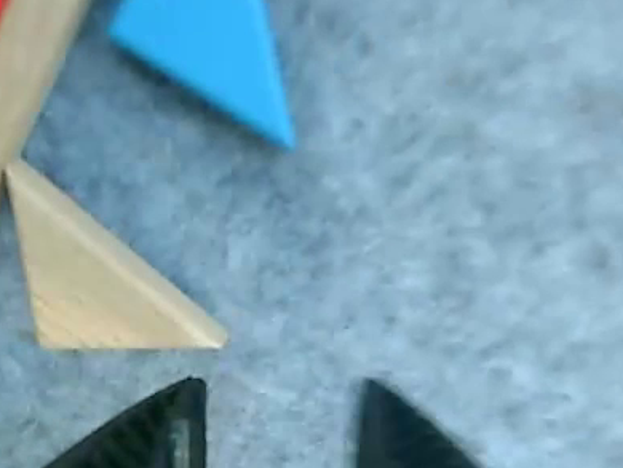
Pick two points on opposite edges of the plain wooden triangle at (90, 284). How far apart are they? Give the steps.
Real size ~ 2.4 cm
Opposite edges: (40, 344), (125, 244)
Apparent size = sqrt((125 - 40)**2 + (344 - 244)**2) = 131 px
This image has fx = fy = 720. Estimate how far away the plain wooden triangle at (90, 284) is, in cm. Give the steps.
Depth = focal length * real size / apparent size = 720 * 2.4 / 131 = 13.2 cm
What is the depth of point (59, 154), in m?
0.127
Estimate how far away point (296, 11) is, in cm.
11.7
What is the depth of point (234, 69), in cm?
11.2
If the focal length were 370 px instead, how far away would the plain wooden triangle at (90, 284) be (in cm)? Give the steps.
Depth = focal length * real size / apparent size = 370 * 2.4 / 131 = 6.8 cm
